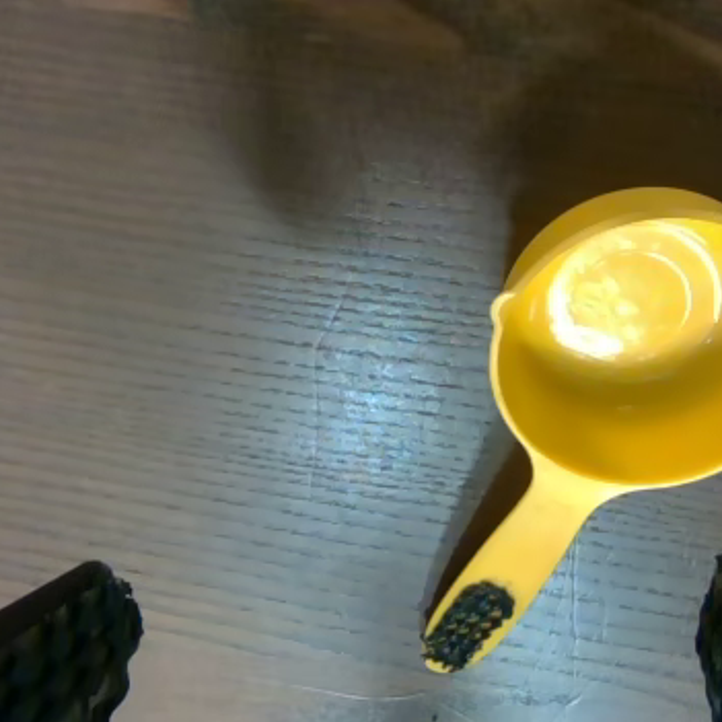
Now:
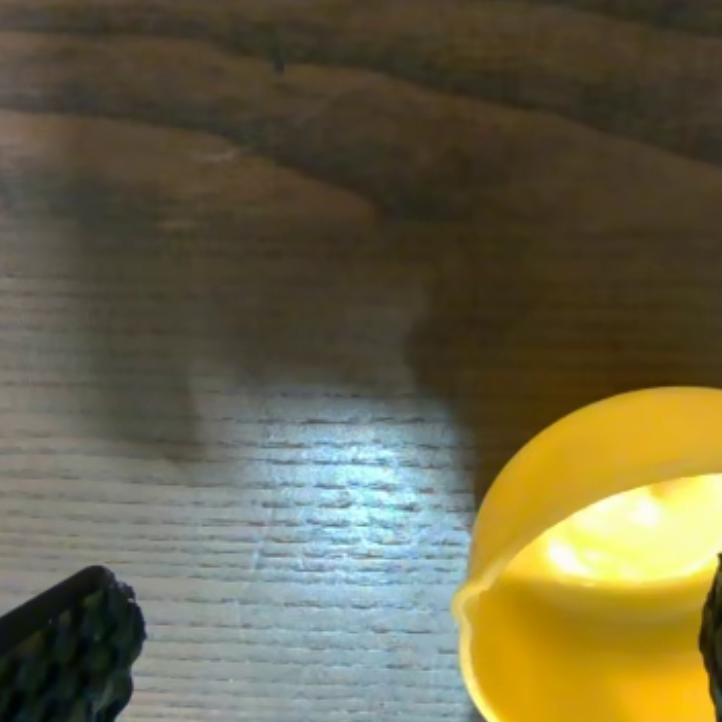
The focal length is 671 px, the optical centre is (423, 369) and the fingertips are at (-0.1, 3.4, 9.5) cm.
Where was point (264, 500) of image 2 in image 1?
[348, 265]
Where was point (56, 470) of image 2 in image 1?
[197, 223]
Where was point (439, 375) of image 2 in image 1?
[491, 178]
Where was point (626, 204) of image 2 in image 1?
[643, 62]
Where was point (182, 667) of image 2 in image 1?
[263, 397]
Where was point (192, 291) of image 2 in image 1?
[322, 91]
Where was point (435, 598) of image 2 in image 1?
[464, 358]
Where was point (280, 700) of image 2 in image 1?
[334, 432]
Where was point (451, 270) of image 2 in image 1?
[511, 98]
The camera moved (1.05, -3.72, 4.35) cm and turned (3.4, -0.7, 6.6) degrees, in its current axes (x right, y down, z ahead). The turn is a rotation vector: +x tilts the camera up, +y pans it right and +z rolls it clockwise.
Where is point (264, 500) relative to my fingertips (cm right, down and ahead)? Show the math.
Same point in image 1: (348, 265)
Lens distortion: small
Without the rotation = (348, 265) rotated by (-3.4, 0.7, -6.6) degrees = (348, 314)
Parallax in y = 314 - 500 = -186 px
Pixels from centre = 314 - 369 = -55 px
Depth = (focal length * move down - pixels from centre * move ahead) / parallax = (671 * (-3.72) - (-55) * 4.35) / (-186) = (-2496.12 - (-239.25)) / (-186) = -2256.87 / (-186) = 12.1 cm
Right of the camera = (x - centre x) * depth / focal length = (264 - 423) * 12.1 / 671 = -2.9 cm
Down from the camera = (y - centre y) * depth / focal length = (500 - 369) * 12.1 / 671 = 2.4 cm
Offset = (right, down, depth) - fingertips = (-2.9, 2.4, 12.1) - (-0.1, 3.4, 9.5) = (-2.8, -1.0, 2.6) cm
If I closed now, would that point be between the fingertips? no
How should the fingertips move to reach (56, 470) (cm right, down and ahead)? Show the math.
Same point in image 1: (197, 223)
Lens distortion: small
Without the rotation = (197, 223) rotated by (-3.4, 0.7, -6.6) degrees = (195, 291)
Parallax in y = 291 - 470 = -179 px
Pixels from centre = 291 - 369 = -78 px
Depth = (focal length * move down - pixels from centre * move ahead) / parallax = (671 * (-3.72) - (-78) * 4.35) / (-179) = (-2496.12 - (-339.3)) / (-179) = -2156.82 / (-179) = 12.0 cm
Right of the camera = (x - centre x) * depth / focal length = (56 - 423) * 12.0 / 671 = -6.6 cm
Down from the camera = (y - centre y) * depth / focal length = (470 - 369) * 12.0 / 671 = 1.8 cm
Offset = (right, down, depth) - fingertips = (-6.6, 1.8, 12.0) - (-0.1, 3.4, 9.5) = (-6.5, -1.6, 2.5) cm
If I closed now, would that point be between the fingertips? no
